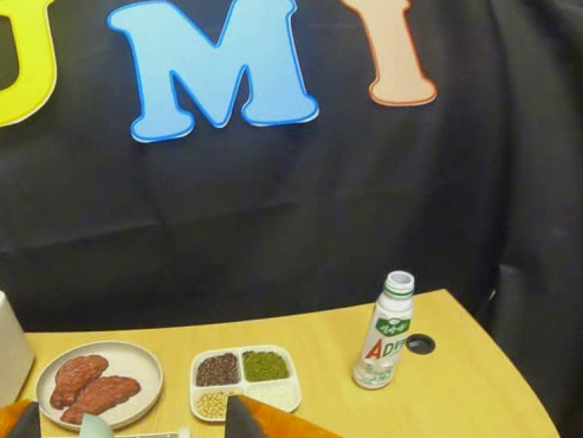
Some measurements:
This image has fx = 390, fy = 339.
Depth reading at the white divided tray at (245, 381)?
roughly 0.506 meters

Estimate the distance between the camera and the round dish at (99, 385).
roughly 0.454 meters

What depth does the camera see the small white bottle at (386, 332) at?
roughly 0.475 meters

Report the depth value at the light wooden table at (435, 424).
roughly 0.445 meters

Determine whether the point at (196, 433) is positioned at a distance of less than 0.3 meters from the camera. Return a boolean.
false

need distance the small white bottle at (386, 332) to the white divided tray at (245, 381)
roughly 0.212 meters

